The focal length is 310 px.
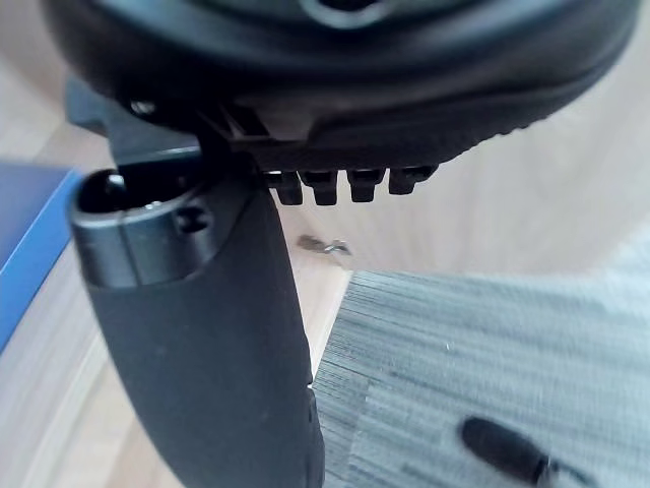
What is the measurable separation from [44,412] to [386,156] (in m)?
0.348

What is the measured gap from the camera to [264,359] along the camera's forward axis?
0.064 meters

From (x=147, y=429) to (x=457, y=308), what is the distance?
61.9 centimetres

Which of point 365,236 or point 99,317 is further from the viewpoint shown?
point 365,236

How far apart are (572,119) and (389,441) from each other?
22.07 inches

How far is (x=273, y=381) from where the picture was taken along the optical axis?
0.221ft

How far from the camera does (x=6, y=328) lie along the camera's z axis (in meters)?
0.295

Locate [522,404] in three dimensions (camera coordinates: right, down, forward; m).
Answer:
(0.320, 0.261, 0.507)

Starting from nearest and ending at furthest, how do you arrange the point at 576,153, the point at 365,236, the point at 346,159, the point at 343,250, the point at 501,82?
the point at 501,82, the point at 346,159, the point at 576,153, the point at 365,236, the point at 343,250

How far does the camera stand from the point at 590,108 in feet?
0.692

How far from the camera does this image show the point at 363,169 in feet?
0.263

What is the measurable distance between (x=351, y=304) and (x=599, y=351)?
17.31 inches

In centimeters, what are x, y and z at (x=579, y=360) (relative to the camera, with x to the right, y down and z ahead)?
(41.2, 18.8, 50.3)

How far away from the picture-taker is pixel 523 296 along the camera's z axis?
1.877 ft

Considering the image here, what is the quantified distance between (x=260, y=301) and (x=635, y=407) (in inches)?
25.97

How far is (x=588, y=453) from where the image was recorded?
0.452 m

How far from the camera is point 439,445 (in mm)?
526

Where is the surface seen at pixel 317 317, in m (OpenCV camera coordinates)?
(-0.028, 0.153, 0.662)

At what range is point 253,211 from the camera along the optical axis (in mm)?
61

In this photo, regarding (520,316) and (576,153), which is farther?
(520,316)

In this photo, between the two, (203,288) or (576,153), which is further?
(576,153)

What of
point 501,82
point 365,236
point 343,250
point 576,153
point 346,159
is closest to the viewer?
point 501,82

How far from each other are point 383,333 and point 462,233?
0.307 m
